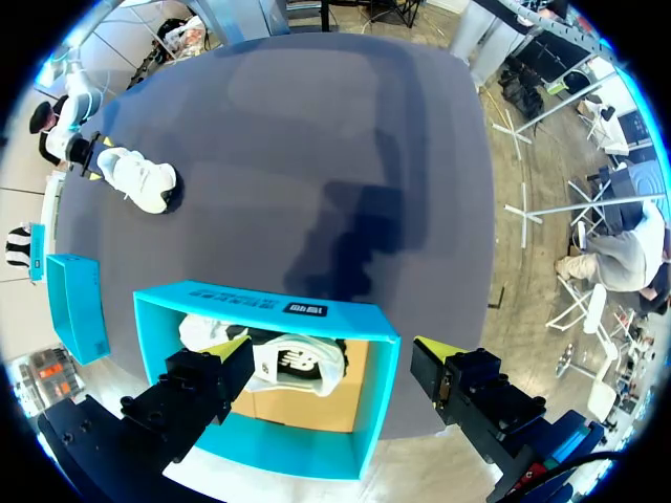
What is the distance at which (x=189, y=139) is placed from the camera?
358 mm

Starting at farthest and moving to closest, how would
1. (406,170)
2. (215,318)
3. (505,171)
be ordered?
(505,171), (406,170), (215,318)

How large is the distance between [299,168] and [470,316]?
419mm

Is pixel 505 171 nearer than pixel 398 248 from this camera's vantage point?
No

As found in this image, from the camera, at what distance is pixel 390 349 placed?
22.9 centimetres

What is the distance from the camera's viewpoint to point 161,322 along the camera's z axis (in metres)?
0.29

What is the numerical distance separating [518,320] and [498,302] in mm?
303

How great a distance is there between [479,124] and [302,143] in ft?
1.28

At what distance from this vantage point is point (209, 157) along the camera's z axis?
35.9cm

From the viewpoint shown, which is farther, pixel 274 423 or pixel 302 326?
pixel 274 423

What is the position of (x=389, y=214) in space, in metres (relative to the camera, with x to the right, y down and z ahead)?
(0.093, -0.071, 0.357)

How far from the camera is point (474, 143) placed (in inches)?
13.76

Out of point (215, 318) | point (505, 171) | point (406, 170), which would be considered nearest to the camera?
point (215, 318)

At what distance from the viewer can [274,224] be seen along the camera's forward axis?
14.17 inches

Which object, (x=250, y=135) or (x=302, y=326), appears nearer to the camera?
(x=302, y=326)

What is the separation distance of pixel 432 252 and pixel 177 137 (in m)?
0.59

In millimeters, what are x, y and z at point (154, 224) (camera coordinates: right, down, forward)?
(-391, -70, 364)

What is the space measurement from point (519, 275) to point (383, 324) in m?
1.50

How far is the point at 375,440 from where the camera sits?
0.736 ft

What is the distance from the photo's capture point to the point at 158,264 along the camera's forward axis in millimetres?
366

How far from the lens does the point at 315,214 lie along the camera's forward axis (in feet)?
1.18

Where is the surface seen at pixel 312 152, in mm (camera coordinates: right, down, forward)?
(-36, -182, 356)

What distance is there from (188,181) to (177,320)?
0.901 ft
